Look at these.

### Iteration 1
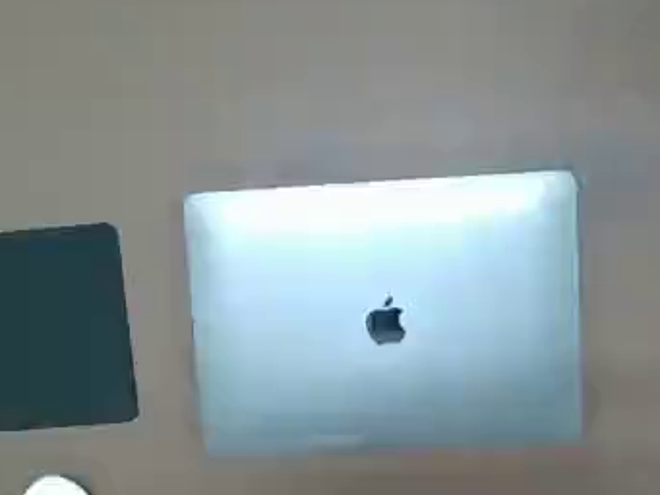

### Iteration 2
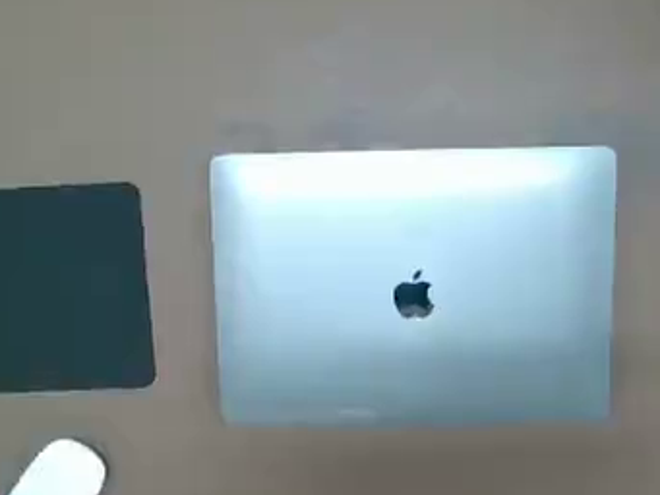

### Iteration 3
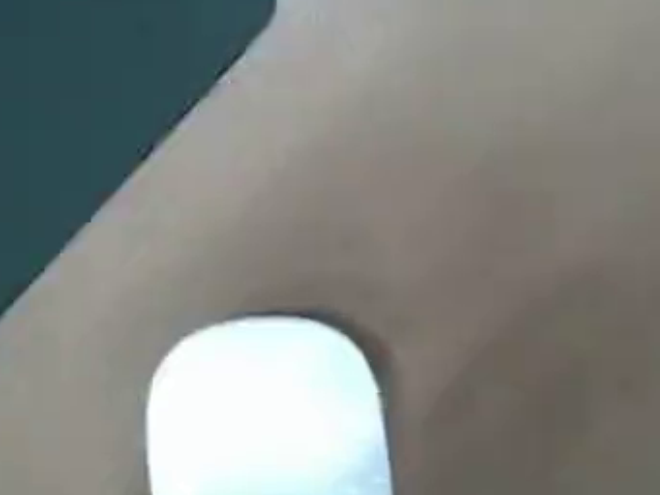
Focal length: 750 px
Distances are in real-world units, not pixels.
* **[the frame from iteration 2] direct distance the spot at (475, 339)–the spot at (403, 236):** 9.6 cm
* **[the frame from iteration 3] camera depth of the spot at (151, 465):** 17.7 cm
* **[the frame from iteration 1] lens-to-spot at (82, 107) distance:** 62.4 cm
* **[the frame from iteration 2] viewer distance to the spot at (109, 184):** 60.3 cm
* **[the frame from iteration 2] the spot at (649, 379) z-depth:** 56.6 cm
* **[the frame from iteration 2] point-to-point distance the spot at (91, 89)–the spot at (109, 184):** 7.3 cm
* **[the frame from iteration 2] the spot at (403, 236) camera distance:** 57.3 cm
